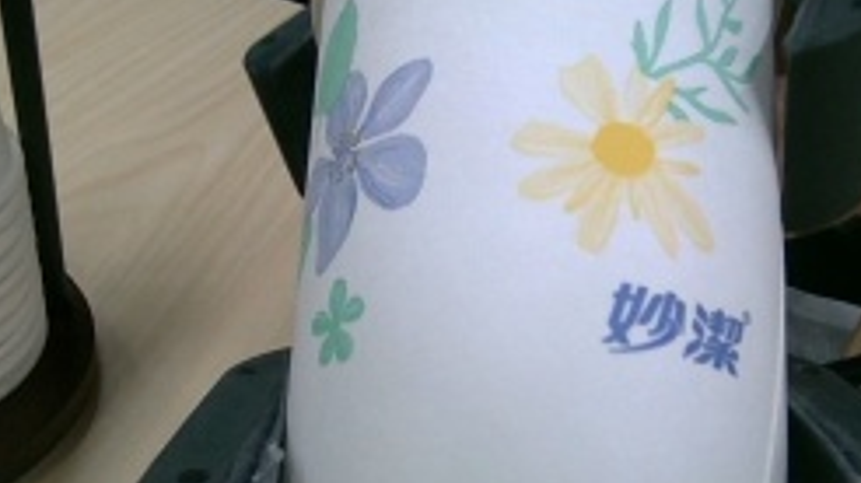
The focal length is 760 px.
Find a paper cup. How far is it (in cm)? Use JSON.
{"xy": [537, 376], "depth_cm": 6.8}
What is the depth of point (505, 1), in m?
0.072
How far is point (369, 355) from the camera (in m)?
0.074
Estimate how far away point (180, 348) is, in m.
0.228
